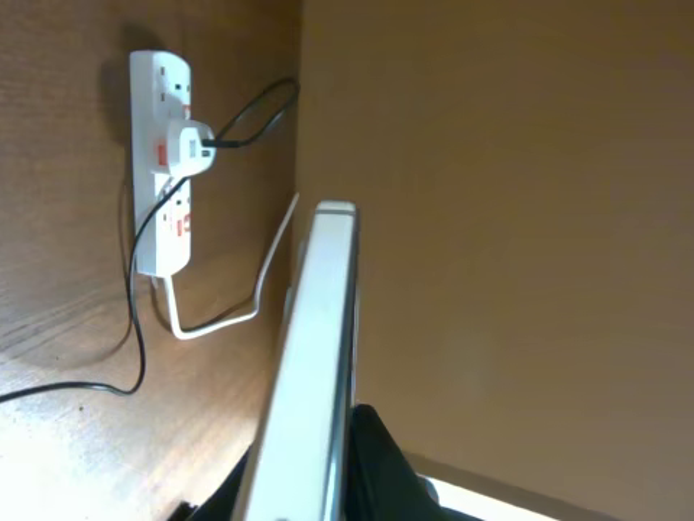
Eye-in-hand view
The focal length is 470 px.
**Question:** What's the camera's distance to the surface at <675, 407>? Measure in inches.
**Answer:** Approximately 27.4 inches.

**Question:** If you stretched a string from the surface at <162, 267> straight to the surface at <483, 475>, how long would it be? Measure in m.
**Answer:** Looks like 0.668 metres.

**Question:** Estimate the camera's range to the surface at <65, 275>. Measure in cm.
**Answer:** Roughly 36.7 centimetres from the viewpoint.

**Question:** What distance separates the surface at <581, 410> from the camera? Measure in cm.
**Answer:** About 73.9 centimetres.

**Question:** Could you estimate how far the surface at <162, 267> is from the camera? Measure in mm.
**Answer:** Approximately 449 millimetres.

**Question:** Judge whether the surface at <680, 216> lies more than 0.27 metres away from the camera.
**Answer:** Yes.

